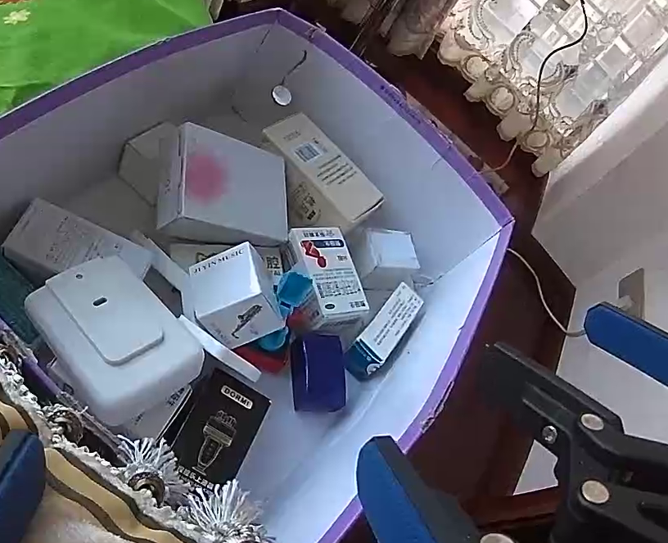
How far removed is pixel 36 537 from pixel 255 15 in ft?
1.15

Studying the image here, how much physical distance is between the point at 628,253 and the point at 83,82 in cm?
144.4

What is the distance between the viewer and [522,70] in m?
1.47

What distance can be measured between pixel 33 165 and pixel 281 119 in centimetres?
22.8

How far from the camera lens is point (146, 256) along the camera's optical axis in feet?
0.93

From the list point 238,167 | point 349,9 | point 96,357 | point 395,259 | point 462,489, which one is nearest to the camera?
point 96,357

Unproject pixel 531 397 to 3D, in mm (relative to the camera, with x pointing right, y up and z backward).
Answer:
(61, -35, -140)

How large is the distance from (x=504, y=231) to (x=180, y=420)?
0.851ft

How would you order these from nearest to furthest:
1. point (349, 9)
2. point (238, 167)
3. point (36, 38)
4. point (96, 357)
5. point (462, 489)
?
1. point (96, 357)
2. point (36, 38)
3. point (238, 167)
4. point (462, 489)
5. point (349, 9)

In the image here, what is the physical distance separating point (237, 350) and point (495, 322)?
1.06m

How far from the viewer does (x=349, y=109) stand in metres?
0.39

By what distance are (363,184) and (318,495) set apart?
0.23 m

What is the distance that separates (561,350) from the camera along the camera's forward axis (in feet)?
4.23

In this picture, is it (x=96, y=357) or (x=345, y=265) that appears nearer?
(x=96, y=357)

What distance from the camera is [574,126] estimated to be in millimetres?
1487

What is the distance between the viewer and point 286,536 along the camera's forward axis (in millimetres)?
226

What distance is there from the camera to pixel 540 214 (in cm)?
151.2

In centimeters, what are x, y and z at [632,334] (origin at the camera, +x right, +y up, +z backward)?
(12.2, -2.2, -17.6)

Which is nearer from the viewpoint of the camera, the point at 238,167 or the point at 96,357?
the point at 96,357

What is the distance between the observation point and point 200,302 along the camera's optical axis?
0.28 meters

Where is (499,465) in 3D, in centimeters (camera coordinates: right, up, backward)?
(39.3, -41.5, -103.7)

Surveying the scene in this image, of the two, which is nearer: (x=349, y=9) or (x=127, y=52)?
(x=127, y=52)

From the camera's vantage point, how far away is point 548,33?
1350 mm
